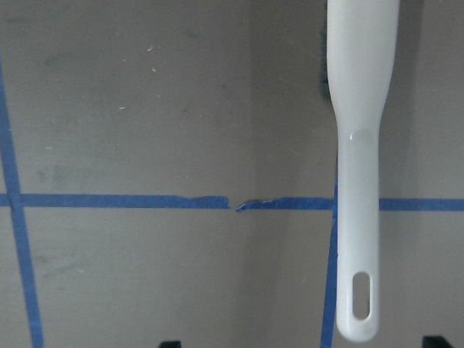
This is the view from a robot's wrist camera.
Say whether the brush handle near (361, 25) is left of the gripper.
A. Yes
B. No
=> B
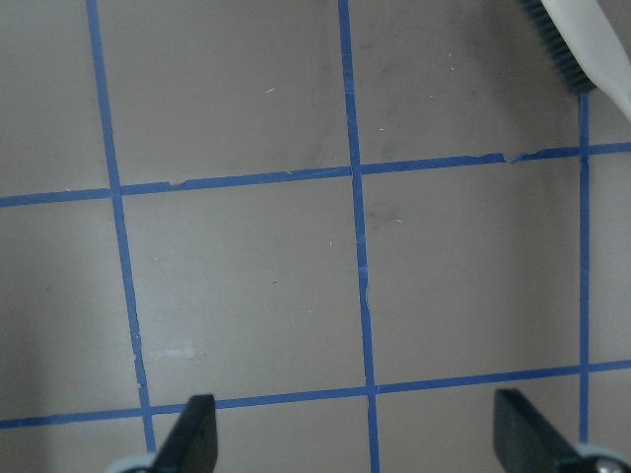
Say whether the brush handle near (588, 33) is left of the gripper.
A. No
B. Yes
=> A
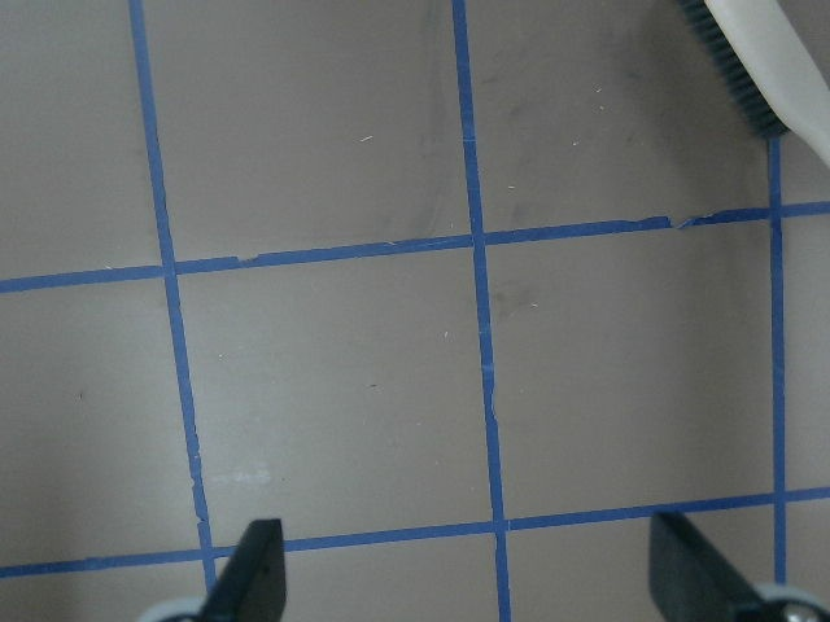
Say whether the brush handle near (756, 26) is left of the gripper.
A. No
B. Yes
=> A
